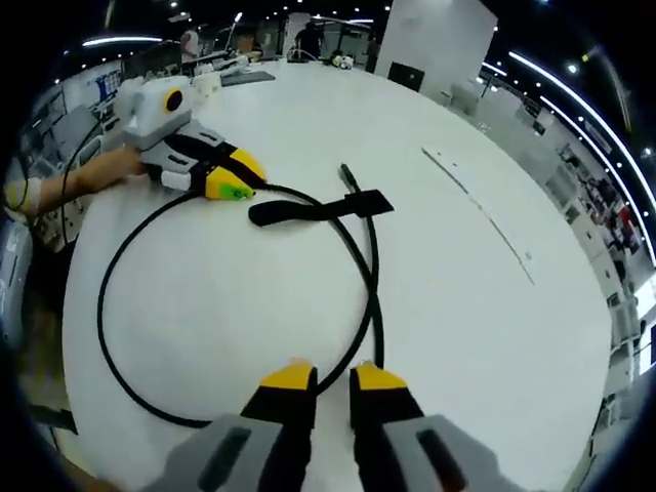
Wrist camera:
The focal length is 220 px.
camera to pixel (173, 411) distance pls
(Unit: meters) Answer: 0.091 meters
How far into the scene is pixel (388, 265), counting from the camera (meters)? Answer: 0.179 meters
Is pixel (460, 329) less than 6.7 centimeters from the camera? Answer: nope
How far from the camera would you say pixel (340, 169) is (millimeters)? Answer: 245 millimeters
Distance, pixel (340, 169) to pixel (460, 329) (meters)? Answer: 0.217 meters
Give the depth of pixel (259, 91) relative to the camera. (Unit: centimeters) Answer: 43.3 centimeters
